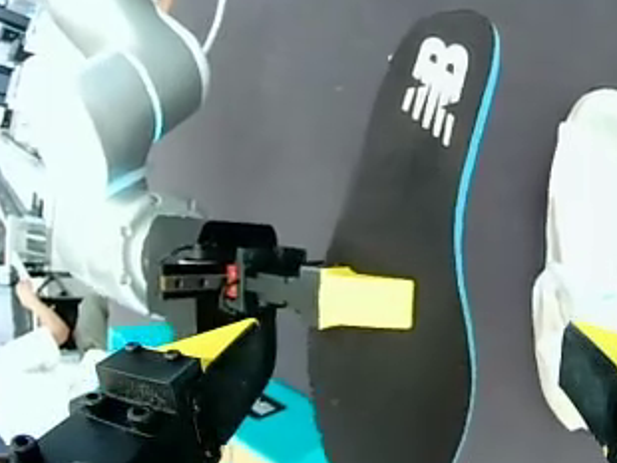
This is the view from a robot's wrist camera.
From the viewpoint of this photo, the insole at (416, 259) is 18 centimetres away.
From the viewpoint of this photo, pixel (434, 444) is 16 centimetres away.
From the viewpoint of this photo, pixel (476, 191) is 39 centimetres away.
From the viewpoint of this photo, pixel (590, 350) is 8 centimetres away.
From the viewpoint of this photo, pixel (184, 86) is 36 centimetres away.
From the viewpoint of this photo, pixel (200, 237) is 24 centimetres away.
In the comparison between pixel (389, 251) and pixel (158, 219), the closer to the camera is pixel (389, 251).
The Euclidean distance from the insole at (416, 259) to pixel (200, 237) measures 12 centimetres.
